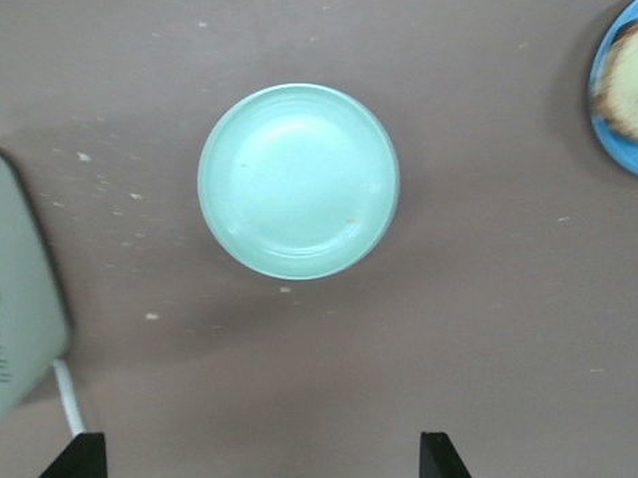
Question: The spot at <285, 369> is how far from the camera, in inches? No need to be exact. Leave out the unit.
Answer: 24

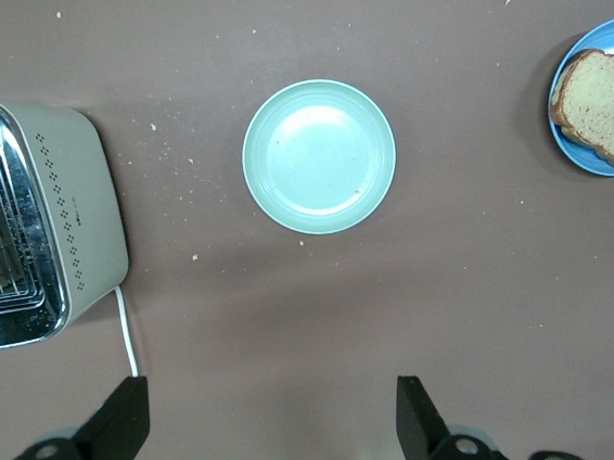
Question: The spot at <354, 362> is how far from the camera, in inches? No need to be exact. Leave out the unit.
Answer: 25

